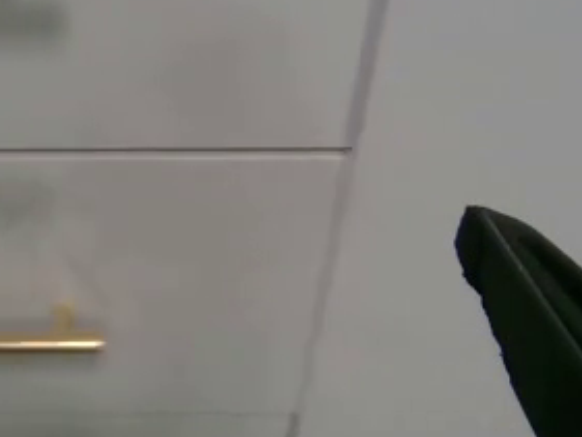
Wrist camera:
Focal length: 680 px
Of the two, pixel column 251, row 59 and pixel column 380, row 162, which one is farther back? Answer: Pixel column 380, row 162
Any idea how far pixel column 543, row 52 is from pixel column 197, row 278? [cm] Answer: 19.9 cm
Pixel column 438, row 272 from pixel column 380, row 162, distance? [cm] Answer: 9.0 cm
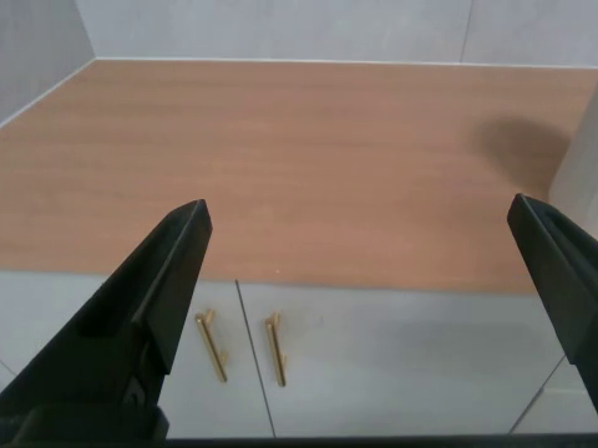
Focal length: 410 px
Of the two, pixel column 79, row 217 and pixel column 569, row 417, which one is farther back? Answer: Pixel column 569, row 417
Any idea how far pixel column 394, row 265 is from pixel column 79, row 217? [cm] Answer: 36.7 cm
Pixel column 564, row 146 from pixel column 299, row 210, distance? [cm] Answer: 43.0 cm
